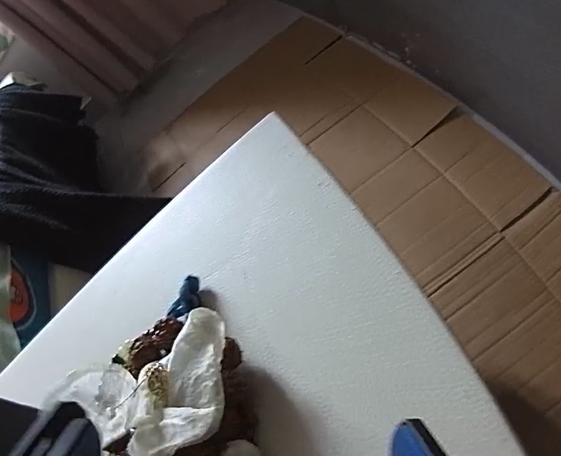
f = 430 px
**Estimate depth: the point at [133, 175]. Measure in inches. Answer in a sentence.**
Relative to the camera, the point at [133, 175] sits at a depth of 48.2 inches.

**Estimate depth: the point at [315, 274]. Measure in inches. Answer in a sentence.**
Relative to the camera, the point at [315, 274] sits at a depth of 8.2 inches.

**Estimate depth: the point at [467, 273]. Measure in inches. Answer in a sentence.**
Relative to the camera, the point at [467, 273] sits at a depth of 23.5 inches.

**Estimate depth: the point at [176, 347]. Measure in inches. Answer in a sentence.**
Relative to the camera, the point at [176, 347] sits at a depth of 7.2 inches.

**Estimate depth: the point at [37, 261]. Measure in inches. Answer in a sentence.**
Relative to the camera, the point at [37, 261] sits at a depth of 27.3 inches.

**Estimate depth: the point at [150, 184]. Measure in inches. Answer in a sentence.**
Relative to the camera, the point at [150, 184] sits at a depth of 45.2 inches.

